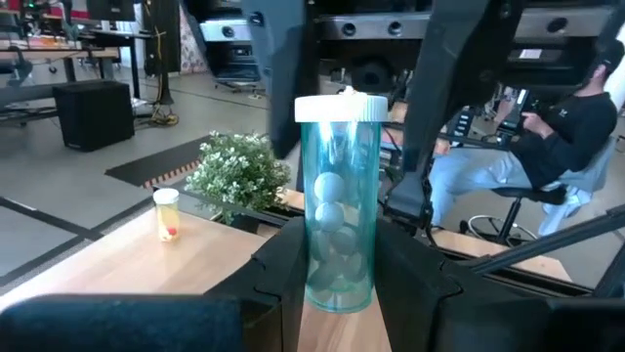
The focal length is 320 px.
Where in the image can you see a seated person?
(547, 147)

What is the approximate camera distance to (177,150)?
332.1 cm

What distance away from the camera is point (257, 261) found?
72 millimetres

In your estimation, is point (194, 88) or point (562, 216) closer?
point (562, 216)

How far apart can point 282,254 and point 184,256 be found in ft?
1.085

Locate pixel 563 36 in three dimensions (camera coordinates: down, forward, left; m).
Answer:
(-0.060, 0.132, -0.105)

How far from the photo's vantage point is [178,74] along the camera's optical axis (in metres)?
6.199

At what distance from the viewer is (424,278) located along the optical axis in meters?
0.066

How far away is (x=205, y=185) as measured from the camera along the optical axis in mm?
547

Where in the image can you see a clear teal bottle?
(338,210)

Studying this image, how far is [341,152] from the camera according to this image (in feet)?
0.290

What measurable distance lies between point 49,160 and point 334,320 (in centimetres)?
331.8

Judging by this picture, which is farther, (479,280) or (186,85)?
(186,85)

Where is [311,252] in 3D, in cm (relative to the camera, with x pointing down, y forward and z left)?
(2.3, 9.7, 0.1)

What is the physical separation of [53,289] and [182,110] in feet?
15.463

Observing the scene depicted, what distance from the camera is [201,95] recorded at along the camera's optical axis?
5.453m

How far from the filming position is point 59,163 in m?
2.759

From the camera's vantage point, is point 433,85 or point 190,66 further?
point 190,66

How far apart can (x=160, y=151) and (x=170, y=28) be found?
2.332 meters
